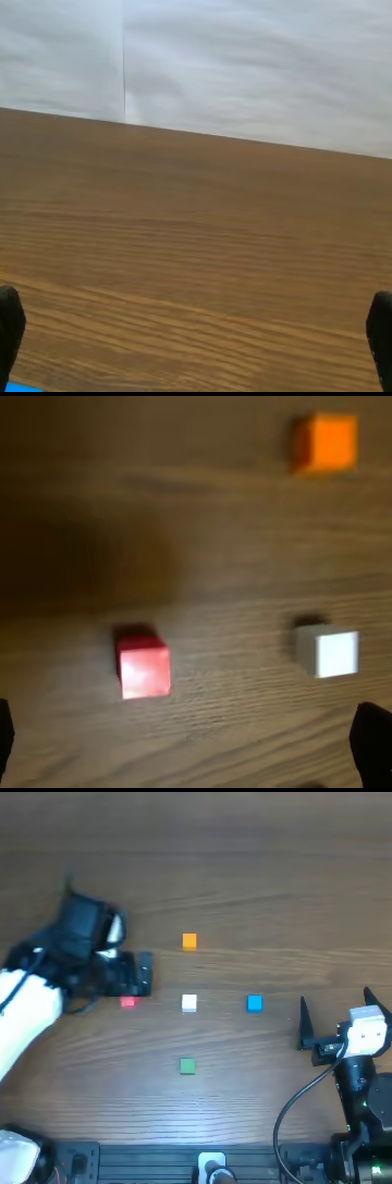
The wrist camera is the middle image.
> In order to align with the red cube seen at x=144, y=663, should the arm translate left or right?
Left, that's it.
> After a 5 cm push forward along its pointing axis, is the end effector still shy of the red cube seen at x=144, y=663? Return a boolean.
True
